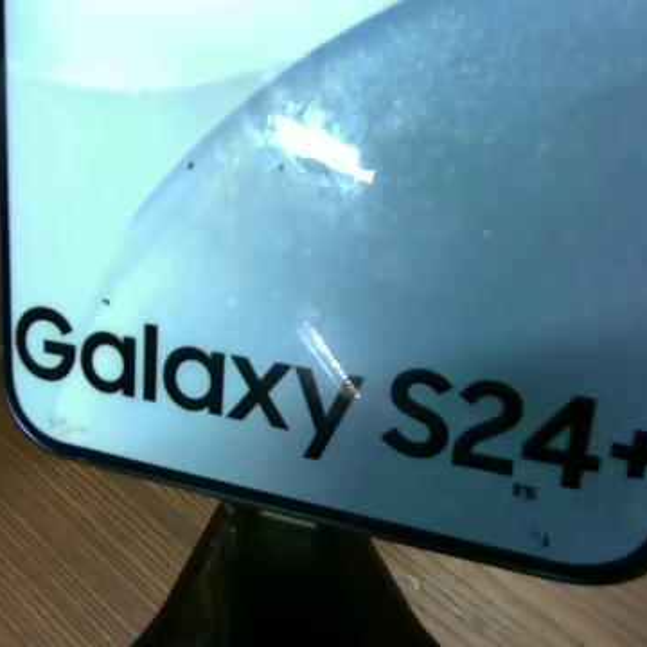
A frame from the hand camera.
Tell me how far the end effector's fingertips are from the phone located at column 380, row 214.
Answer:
Approximately 5.8cm.
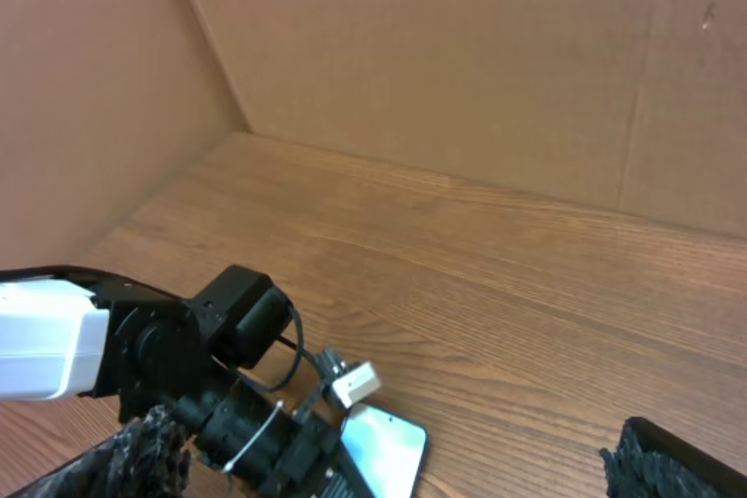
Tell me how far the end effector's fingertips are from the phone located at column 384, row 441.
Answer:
Approximately 32.8cm.
